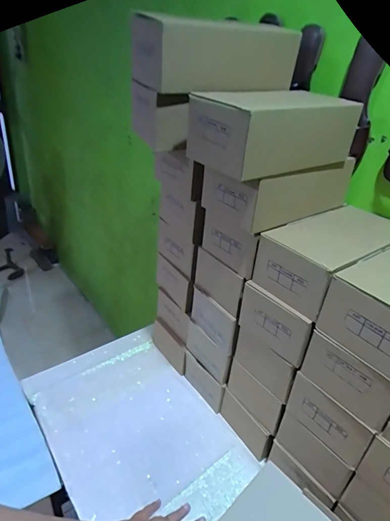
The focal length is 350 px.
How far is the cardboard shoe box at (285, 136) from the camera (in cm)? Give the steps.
Endpoints: (187, 131), (356, 131)
Real size ≈ 28.3 cm
Size in pixels = 356 - 187 = 169 px
Distance from the camera = focal length · real size / size in pixels = 350 · 28.3 / 169 = 58.6 cm
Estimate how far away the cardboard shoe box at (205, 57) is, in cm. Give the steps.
Endpoints: (131, 49), (295, 66)
Real size ≈ 29.4 cm
Size in pixels = √((295 - 131)² + (66 - 49)²) = 165 px
Distance from the camera = focal length · real size / size in pixels = 350 · 29.4 / 165 = 62.4 cm
